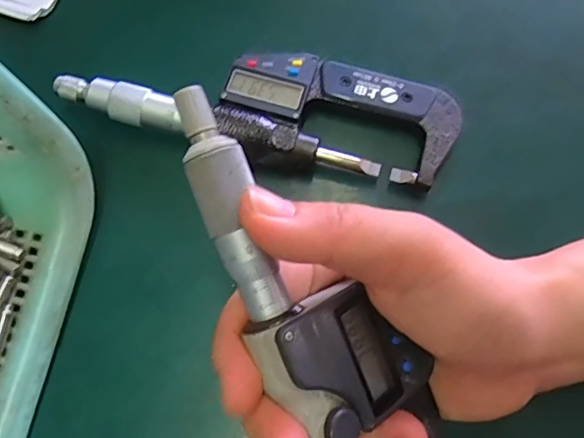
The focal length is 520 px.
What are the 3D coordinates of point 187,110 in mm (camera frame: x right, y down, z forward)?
(-31, -32, 154)

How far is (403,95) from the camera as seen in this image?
0.244 metres

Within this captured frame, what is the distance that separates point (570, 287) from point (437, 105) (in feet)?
0.366

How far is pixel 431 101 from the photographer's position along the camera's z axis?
24.5cm

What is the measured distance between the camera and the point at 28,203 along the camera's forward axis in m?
0.227

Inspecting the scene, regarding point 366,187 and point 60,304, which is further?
point 366,187

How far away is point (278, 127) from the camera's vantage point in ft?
0.768

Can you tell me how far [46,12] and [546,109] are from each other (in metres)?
0.259

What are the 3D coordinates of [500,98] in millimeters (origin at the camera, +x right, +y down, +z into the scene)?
(104, -60, 258)

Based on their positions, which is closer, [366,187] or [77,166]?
[77,166]

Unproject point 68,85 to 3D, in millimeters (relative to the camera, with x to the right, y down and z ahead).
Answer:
(-105, -63, 243)

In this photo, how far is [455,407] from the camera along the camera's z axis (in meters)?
0.179

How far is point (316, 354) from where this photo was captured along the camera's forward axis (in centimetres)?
14.9

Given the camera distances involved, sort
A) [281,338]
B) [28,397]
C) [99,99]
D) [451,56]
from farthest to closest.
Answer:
1. [451,56]
2. [99,99]
3. [28,397]
4. [281,338]

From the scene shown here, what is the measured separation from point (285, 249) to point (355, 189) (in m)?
0.114

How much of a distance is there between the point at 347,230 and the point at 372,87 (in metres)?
0.123

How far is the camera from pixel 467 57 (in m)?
0.263

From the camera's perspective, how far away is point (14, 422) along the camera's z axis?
20.9cm

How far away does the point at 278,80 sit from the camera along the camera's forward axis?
24.2 centimetres

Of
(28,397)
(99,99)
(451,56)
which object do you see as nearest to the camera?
(28,397)

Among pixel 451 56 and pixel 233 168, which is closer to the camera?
pixel 233 168

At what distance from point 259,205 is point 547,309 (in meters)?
0.094

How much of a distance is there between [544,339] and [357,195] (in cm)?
11.2
